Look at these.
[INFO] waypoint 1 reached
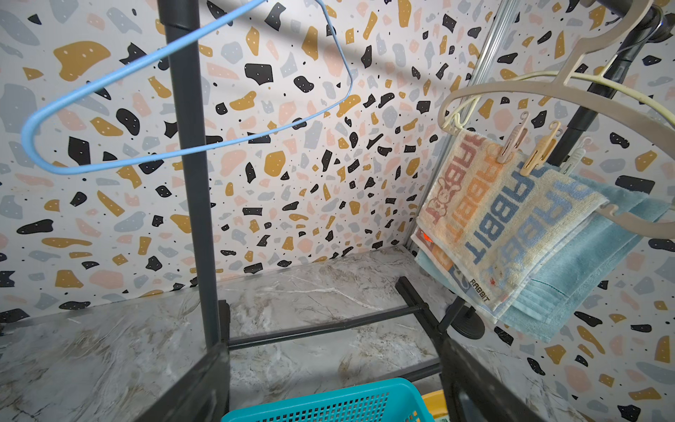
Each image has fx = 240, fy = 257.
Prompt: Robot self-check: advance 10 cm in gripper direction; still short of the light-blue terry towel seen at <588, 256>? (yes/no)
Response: Yes

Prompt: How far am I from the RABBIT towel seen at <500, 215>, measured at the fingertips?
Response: Approx. 42.9 cm

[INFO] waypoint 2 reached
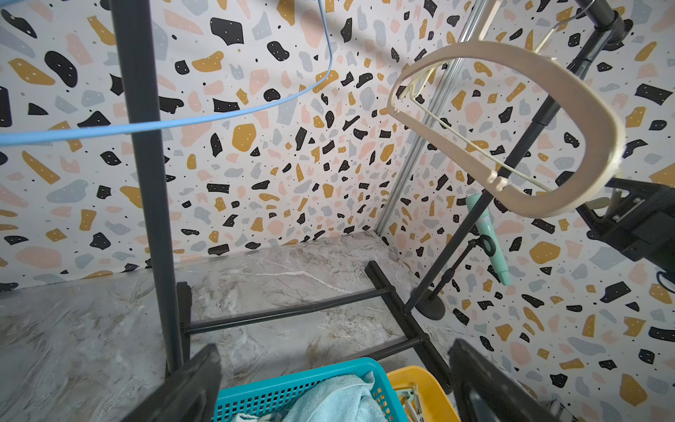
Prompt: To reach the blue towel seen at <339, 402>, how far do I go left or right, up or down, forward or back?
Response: 1.1 cm right, 33.6 cm down, 15.6 cm forward

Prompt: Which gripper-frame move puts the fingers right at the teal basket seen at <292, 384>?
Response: 6.8 cm left, 31.6 cm down, 17.2 cm forward

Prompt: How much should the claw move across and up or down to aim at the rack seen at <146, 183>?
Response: 16.9 cm left, 1.9 cm up

